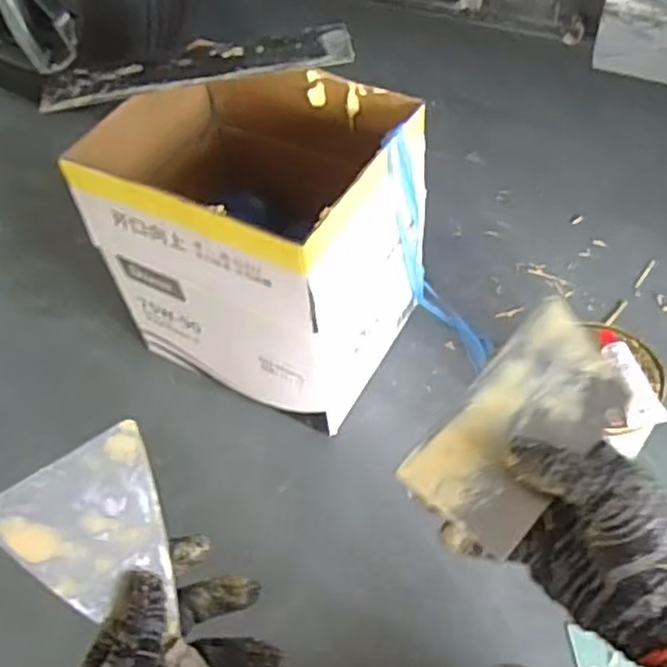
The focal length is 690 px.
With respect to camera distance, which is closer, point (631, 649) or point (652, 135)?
point (631, 649)

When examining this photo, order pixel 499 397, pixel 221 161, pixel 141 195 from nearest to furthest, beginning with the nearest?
pixel 499 397
pixel 141 195
pixel 221 161

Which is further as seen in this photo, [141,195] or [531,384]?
[141,195]

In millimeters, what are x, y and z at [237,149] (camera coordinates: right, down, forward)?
(-145, -277, 1031)

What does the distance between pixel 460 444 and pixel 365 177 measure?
1.340ft

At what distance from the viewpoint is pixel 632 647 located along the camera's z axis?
1.161 ft

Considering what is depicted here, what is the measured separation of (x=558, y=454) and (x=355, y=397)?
60.1 centimetres

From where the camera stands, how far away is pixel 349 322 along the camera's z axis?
852 mm

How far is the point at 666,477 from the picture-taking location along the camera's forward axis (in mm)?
884

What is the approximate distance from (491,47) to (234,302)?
795mm

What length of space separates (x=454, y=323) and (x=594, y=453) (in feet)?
2.17

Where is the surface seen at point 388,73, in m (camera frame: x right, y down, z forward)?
(0.116, -0.547, 1.447)

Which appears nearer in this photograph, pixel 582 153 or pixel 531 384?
pixel 531 384

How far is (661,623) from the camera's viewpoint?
338mm

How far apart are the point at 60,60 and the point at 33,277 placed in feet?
1.46

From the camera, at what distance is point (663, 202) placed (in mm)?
1221

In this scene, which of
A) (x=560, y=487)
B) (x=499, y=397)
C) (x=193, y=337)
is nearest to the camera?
(x=560, y=487)

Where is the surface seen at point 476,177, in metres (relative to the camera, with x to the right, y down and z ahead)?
(0.267, -0.291, 1.281)

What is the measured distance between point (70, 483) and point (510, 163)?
42.71 inches

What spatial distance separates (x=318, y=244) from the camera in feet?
2.27

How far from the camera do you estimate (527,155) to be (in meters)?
1.26

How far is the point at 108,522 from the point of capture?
379 millimetres

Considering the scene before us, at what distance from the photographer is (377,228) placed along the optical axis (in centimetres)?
80.2
